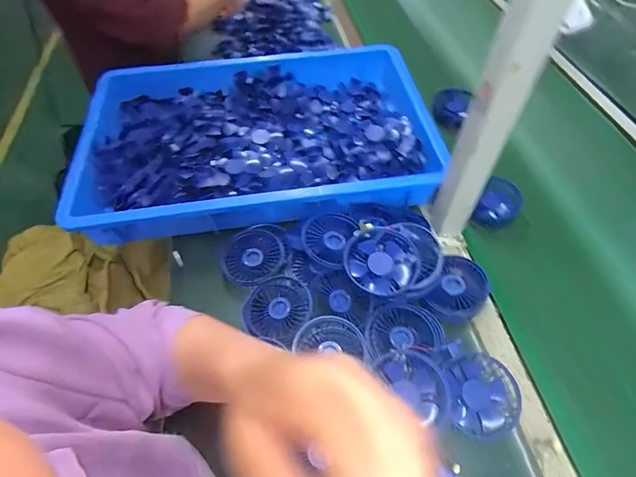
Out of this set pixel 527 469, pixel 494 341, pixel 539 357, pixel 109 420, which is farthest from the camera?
pixel 539 357

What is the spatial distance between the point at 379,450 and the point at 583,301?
0.622m

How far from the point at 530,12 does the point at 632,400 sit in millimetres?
573

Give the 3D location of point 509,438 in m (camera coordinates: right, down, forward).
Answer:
(0.205, 0.214, 0.411)

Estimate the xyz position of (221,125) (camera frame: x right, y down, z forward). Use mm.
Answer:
(-168, -196, 665)

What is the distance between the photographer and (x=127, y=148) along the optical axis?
23.92 inches

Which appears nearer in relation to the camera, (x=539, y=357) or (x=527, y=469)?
(x=527, y=469)

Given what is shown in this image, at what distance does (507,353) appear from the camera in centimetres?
48.2

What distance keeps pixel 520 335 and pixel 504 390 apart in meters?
0.277

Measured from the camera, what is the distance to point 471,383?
43.6cm

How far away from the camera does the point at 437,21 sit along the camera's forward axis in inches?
55.08

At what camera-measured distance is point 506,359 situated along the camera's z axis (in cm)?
47.9

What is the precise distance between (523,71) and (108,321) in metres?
0.449

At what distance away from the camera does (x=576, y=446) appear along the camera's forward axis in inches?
23.25

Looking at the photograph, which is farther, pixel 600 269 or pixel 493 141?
pixel 600 269

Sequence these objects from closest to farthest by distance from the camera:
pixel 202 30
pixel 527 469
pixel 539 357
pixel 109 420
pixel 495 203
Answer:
pixel 109 420 < pixel 527 469 < pixel 495 203 < pixel 539 357 < pixel 202 30

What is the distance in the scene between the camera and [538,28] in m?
0.333

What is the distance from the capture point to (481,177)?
1.554 ft

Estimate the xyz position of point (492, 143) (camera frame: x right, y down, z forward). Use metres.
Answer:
(0.197, -0.107, 0.432)

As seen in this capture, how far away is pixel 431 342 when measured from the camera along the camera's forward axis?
44.9cm

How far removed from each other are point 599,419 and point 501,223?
0.332 metres

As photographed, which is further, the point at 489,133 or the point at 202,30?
the point at 202,30

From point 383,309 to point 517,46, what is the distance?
0.968 feet
